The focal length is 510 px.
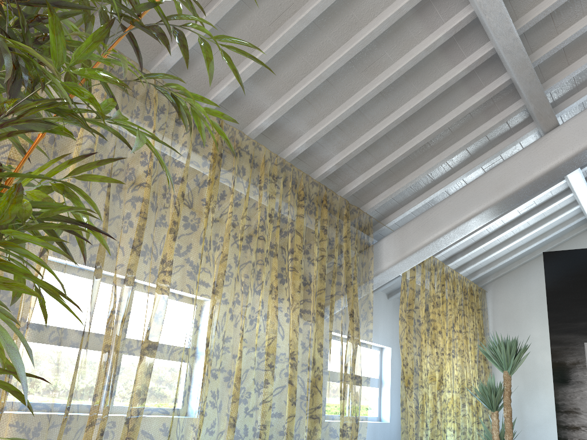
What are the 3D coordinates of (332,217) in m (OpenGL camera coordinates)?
(0.72, 0.05, -9.29)

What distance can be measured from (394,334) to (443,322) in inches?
441

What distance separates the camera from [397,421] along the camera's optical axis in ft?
21.6

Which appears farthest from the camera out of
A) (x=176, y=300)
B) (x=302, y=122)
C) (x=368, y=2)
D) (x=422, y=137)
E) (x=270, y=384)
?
(x=270, y=384)

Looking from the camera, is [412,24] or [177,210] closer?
[412,24]

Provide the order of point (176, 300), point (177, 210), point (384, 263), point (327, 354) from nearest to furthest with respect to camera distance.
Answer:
point (384, 263) < point (176, 300) < point (327, 354) < point (177, 210)

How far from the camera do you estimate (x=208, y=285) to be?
320 inches

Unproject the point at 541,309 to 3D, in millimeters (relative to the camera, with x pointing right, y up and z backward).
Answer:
(3380, -1215, -6930)

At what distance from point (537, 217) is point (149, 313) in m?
5.56

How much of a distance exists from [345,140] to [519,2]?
5.00ft

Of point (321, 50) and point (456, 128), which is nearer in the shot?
point (321, 50)

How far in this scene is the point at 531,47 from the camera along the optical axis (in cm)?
384

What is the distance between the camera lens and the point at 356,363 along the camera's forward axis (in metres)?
17.9

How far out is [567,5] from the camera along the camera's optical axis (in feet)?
11.8

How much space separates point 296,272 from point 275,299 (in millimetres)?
1053

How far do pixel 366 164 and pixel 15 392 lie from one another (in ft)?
11.8

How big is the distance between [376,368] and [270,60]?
4.68 meters

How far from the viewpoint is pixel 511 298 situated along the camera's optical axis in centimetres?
720

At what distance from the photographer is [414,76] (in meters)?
3.72

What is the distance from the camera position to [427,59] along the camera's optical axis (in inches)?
143

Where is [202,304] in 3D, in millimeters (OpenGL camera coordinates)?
(-1400, -1303, -7832)

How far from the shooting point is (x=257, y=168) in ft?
28.7

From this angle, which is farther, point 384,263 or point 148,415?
point 148,415
